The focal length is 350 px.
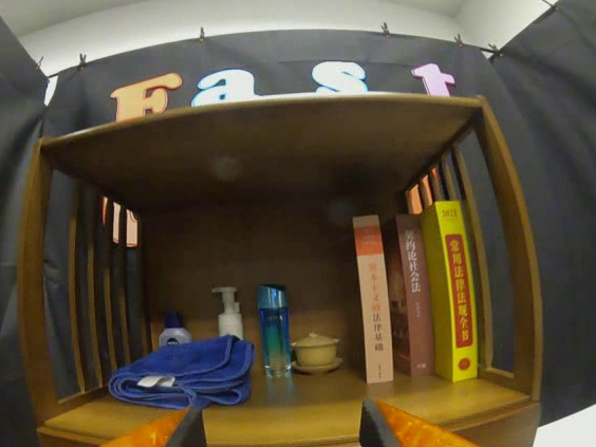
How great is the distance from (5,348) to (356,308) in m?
1.054

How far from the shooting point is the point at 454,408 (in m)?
0.306

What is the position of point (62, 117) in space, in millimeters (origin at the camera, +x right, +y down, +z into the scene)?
(-1053, -610, 1261)

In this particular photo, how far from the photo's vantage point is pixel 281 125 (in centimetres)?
44.2

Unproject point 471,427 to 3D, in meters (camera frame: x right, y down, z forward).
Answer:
(0.184, 0.227, 0.260)

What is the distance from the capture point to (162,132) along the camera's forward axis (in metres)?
0.417

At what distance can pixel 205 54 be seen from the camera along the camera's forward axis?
1.361 metres

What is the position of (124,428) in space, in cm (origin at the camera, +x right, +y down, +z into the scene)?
(-20.0, 26.2, 29.2)

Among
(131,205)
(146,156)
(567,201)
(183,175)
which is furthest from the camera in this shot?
(567,201)

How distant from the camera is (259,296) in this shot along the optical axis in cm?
62.2

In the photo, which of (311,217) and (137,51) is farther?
(137,51)

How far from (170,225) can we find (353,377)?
1.711 feet

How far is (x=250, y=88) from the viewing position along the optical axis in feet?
4.192

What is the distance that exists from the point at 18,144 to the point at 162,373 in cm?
133.6

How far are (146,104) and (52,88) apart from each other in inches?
27.59

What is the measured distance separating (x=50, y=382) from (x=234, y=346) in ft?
0.954

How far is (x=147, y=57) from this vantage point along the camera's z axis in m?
1.371

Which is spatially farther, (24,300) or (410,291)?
(410,291)

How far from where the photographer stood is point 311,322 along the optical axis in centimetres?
67.2

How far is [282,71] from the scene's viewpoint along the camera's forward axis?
131.3 centimetres

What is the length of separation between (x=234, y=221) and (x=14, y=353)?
880mm

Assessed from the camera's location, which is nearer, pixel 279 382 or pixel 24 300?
pixel 24 300

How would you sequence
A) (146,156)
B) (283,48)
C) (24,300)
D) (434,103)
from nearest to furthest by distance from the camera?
(24,300) → (434,103) → (146,156) → (283,48)
